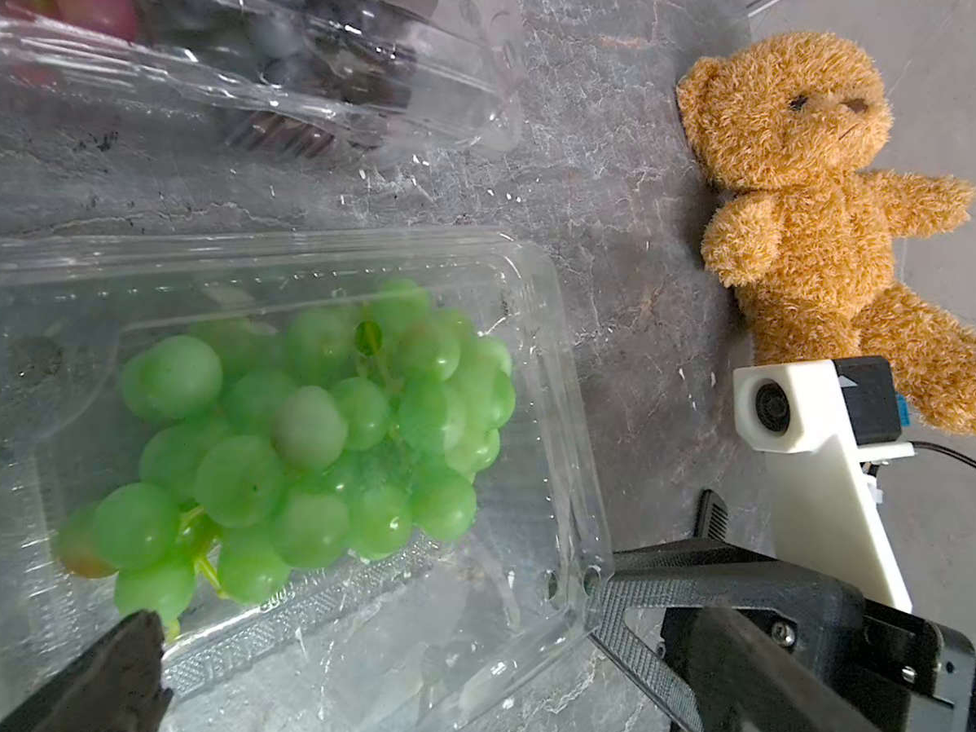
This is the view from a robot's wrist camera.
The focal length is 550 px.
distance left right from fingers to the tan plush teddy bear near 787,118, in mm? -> I'd say 245 mm right.
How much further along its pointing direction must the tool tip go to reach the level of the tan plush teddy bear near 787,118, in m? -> 0.337 m or so.
